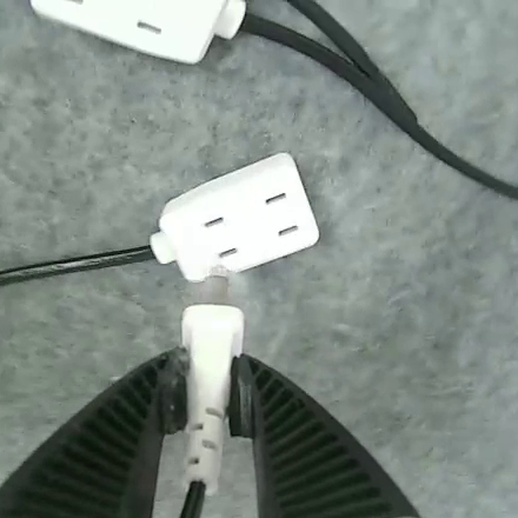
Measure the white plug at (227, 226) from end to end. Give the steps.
Real size ≈ 5.6 cm
Endpoints: (156, 255), (305, 195)
Size in the image = √((305 - 156)² + (255 - 195)²) = 161 px
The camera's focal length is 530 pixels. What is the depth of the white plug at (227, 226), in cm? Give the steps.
Distance = focal length × real size / size in the image = 530 × 5.6 / 161 = 18.4 cm
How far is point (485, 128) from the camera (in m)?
0.190
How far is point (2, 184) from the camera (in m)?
0.185
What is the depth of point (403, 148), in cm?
19.4
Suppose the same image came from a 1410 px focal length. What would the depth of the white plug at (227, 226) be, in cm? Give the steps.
Distance = focal length × real size / size in the image = 1410 × 5.6 / 161 = 49.0 cm
